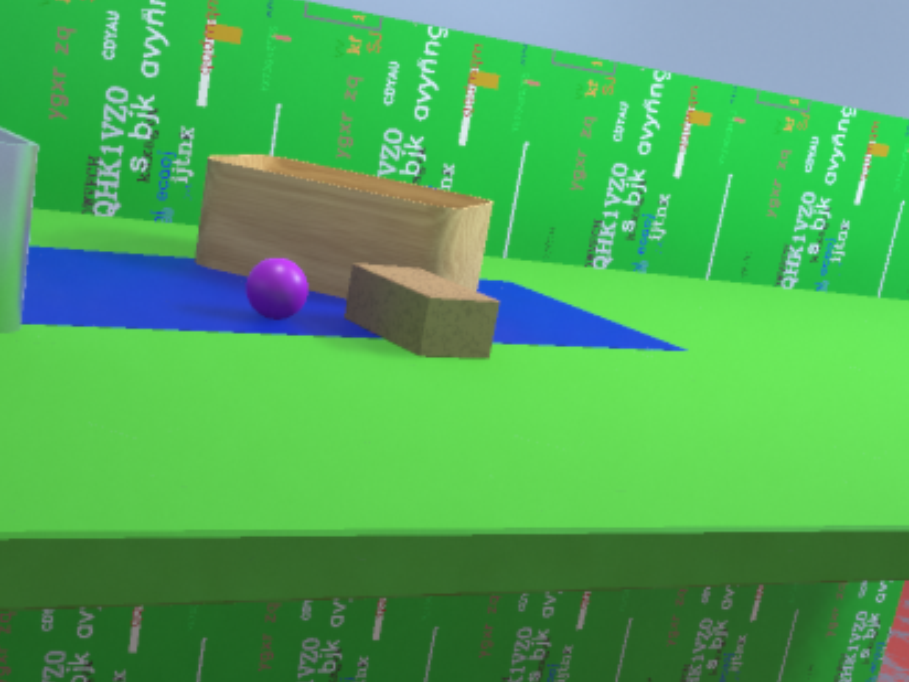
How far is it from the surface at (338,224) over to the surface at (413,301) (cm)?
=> 16.3
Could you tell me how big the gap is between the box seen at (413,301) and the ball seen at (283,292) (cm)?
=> 4.0
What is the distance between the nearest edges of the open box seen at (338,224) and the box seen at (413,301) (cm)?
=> 3.5
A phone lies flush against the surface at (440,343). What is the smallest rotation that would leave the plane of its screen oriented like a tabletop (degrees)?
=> 90
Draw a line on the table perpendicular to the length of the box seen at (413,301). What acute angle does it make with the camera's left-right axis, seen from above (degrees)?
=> 36
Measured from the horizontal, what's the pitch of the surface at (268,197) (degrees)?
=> 90
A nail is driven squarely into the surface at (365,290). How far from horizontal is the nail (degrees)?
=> 0
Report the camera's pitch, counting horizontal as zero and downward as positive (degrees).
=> 11
